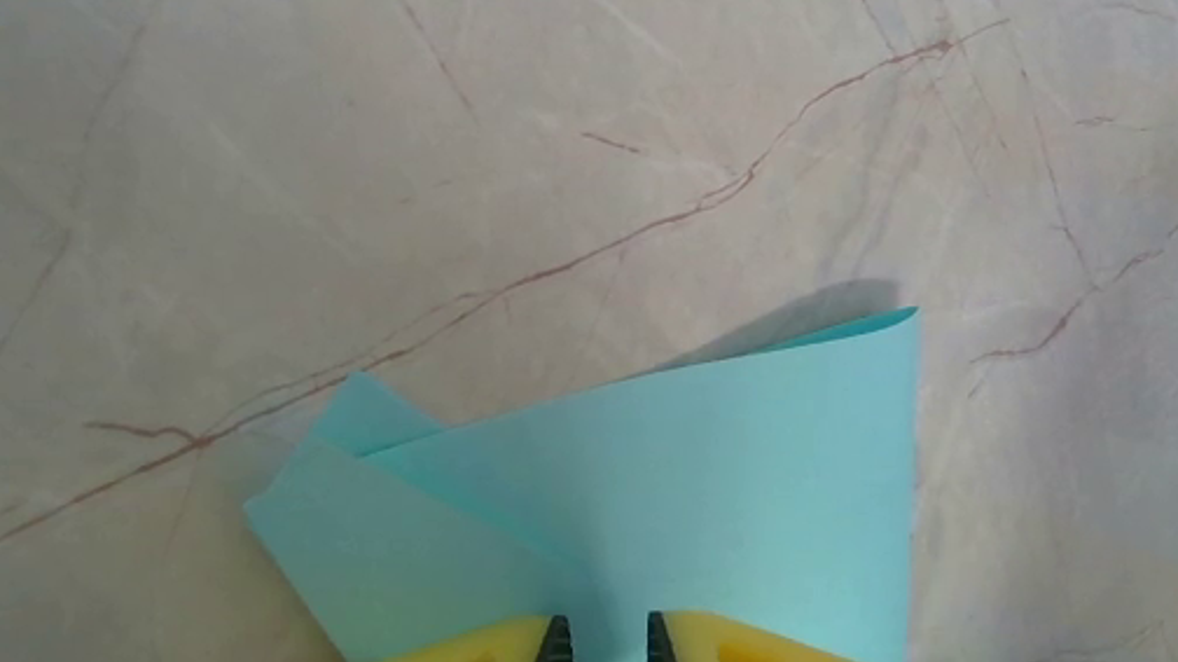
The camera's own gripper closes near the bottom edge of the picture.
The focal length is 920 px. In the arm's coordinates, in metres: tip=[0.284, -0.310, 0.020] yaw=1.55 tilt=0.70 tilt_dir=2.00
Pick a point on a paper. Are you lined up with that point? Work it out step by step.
Paper: at (678, 473)
Going straight down, the gripper lands at: (583, 643)
Offset right in the image: about 0.012 m
Offset up in the image: about 0.016 m
Image right, in the arm's axes = (cos(yaw), sin(yaw)) = (cos(1.55), sin(1.55)) = (0.021, 1.000)
Image up, in the arm's axes = (-sin(yaw), cos(yaw)) = (-1.000, 0.021)
Move = offset right * image right + offset up * image up = 0.012 * (0.021, 1.000) + 0.016 * (-1.000, 0.021) = (-0.016, 0.012) m
Goal = tip + move = (0.284, -0.310) + (-0.016, 0.012) = (0.268, -0.298) m
Length of the move = sqrt((-0.016)^2 + 0.012^2) = 0.02000 m
Lined up (within 0.02 m)? 0.02000 >= 0.02, so no
